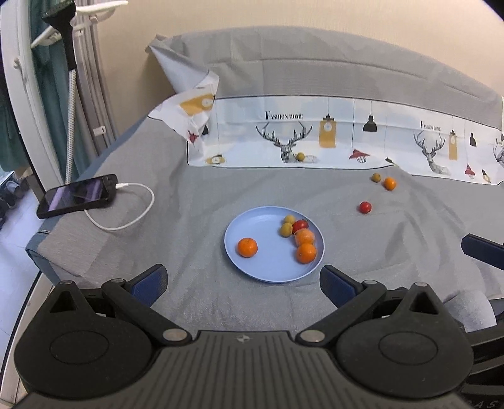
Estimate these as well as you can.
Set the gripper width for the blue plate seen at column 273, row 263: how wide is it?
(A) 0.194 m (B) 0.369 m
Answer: A
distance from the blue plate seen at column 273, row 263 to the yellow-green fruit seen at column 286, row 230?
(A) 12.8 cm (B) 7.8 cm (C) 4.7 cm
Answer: B
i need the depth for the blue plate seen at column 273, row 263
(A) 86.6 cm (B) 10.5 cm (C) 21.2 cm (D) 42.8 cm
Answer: D
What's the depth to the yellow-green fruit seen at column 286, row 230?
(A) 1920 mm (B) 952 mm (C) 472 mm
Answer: C
